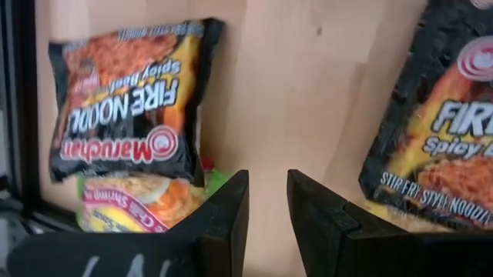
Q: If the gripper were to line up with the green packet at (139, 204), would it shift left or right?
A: Left.
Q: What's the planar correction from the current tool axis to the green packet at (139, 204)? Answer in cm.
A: Left: 9.9 cm, down: 6.1 cm.
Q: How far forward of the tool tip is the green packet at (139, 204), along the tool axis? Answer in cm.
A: 7.4 cm.
